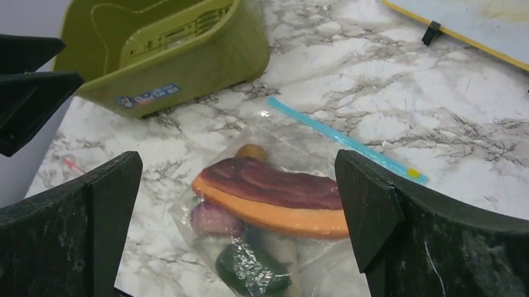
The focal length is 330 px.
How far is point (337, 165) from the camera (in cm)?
15.5
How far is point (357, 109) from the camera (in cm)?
49.6
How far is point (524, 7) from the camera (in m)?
0.390
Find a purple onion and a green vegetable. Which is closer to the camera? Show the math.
Purple onion: pixel (214, 222), depth ≈ 43.5 cm
Green vegetable: pixel (250, 270), depth ≈ 38.3 cm
Comparison: 38.3 < 43.5
Closer: green vegetable
